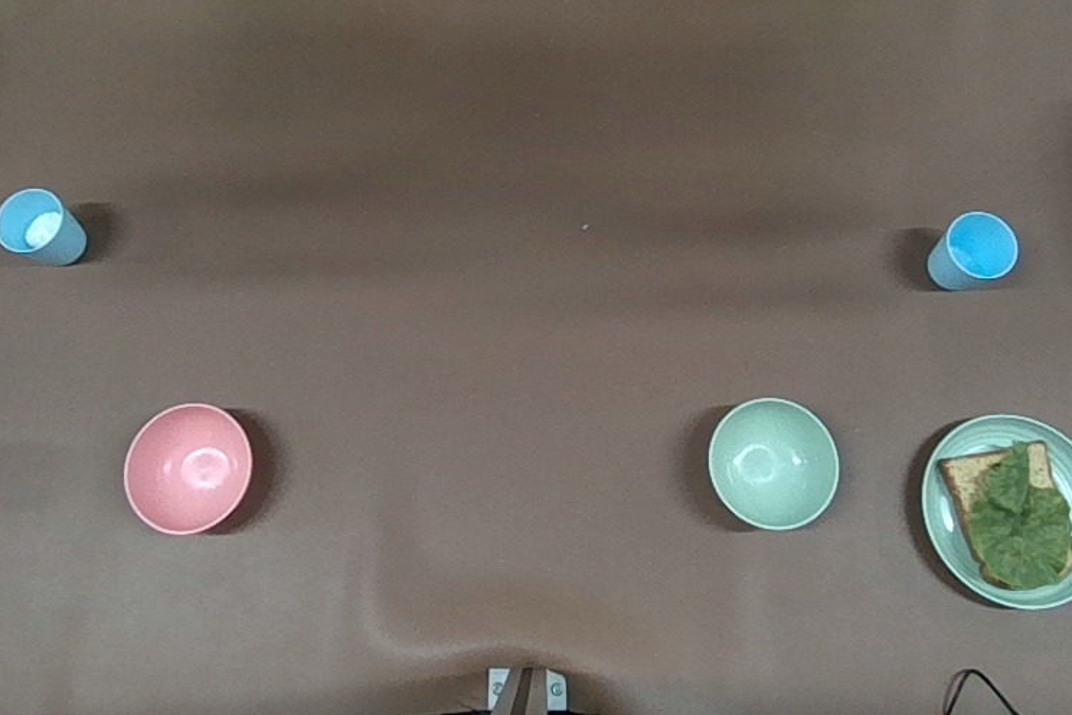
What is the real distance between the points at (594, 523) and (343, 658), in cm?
29.0
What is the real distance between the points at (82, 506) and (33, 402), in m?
0.14
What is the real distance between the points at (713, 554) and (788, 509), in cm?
9.1
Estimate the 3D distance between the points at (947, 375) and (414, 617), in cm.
63.6
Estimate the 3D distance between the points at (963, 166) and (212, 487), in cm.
94.4
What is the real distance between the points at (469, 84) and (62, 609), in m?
0.74
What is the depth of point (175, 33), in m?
1.24
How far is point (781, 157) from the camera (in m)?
1.15
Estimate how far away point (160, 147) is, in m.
1.18
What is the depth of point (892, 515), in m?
1.00
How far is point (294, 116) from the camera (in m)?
1.19
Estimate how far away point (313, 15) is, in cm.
123.7
